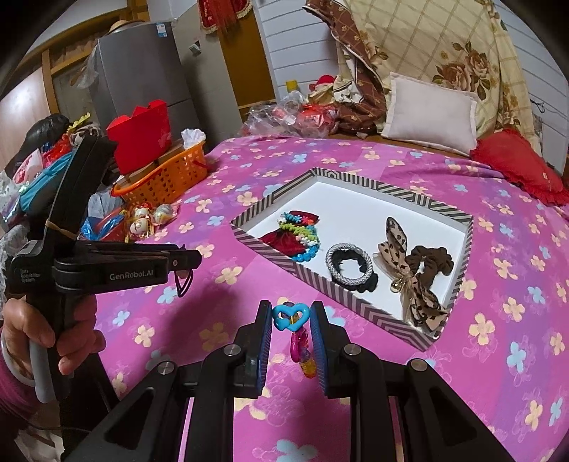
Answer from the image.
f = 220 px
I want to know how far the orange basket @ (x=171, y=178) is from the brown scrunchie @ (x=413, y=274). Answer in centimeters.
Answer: Best guess: 61.9cm.
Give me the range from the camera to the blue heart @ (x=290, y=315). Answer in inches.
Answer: It's about 4.9in away.
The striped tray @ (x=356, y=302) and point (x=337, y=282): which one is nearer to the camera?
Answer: It looks like the striped tray @ (x=356, y=302) is nearer.
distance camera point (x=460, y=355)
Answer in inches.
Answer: Roughly 6.2in.
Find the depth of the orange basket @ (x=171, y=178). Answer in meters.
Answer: Estimated at 0.539m.
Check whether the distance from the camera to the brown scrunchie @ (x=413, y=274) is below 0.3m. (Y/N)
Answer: Y
